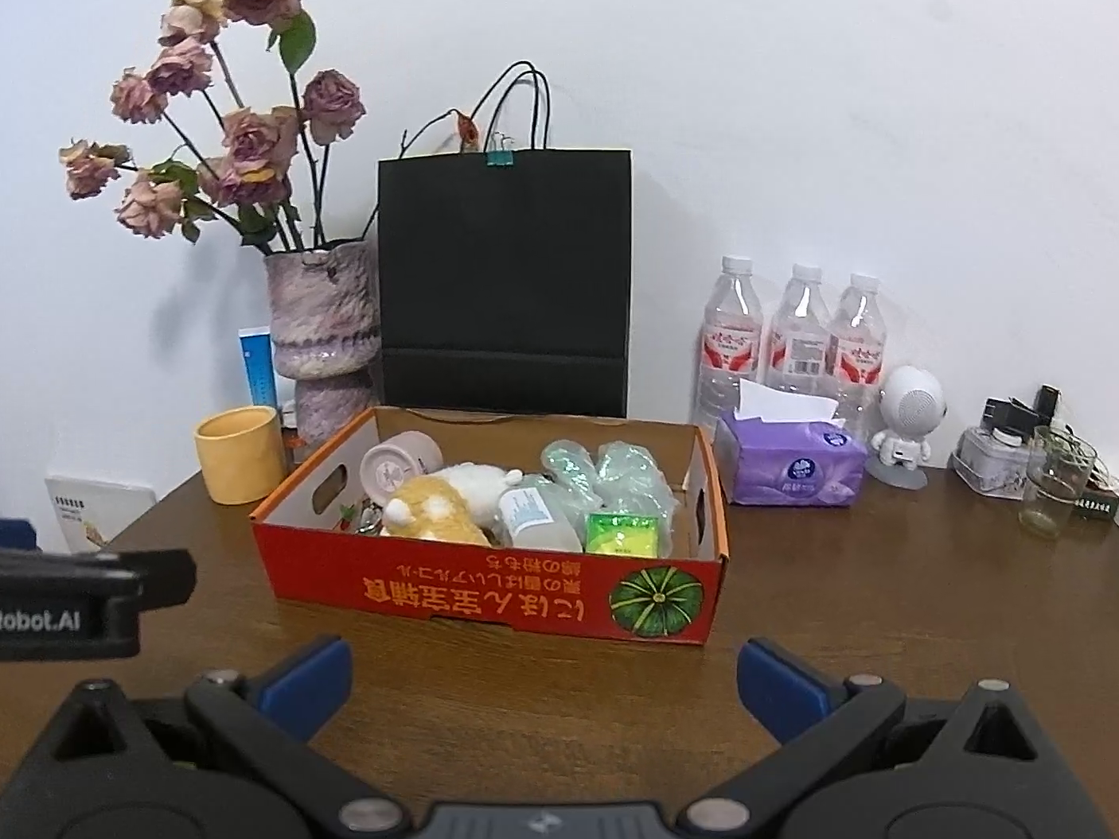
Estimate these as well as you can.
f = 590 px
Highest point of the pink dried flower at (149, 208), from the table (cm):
34.6
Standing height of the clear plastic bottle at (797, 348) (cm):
21.9
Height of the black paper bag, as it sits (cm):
31.5
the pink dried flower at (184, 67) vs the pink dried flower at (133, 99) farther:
pink dried flower at (133, 99)
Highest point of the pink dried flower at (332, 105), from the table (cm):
41.9
